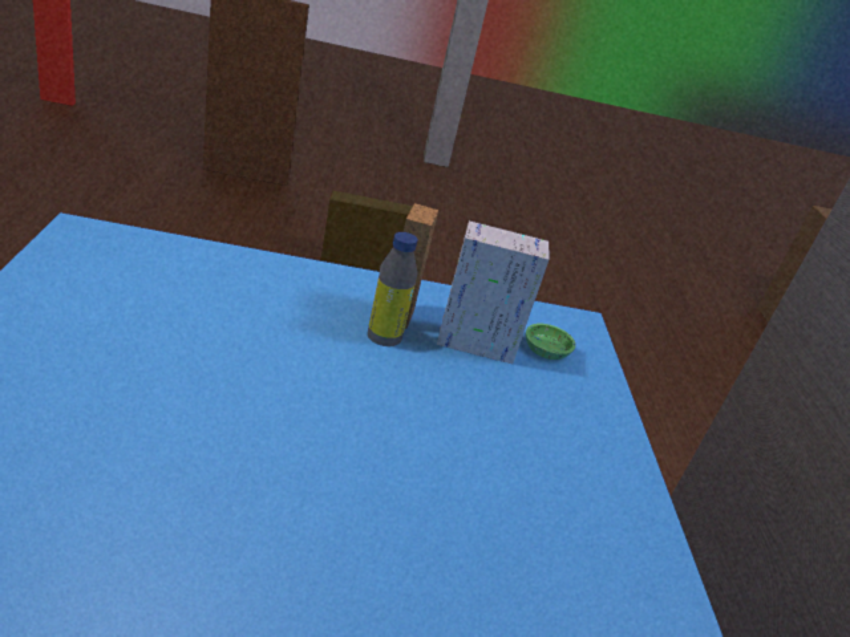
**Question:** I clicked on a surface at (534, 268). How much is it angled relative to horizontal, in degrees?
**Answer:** 90

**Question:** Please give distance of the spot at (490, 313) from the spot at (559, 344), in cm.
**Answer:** 15.7

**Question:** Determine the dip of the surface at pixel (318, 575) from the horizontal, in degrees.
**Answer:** 0

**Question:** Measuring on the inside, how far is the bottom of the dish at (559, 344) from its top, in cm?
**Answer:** 1.4

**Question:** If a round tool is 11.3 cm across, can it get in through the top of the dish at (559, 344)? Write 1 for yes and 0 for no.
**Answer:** 0

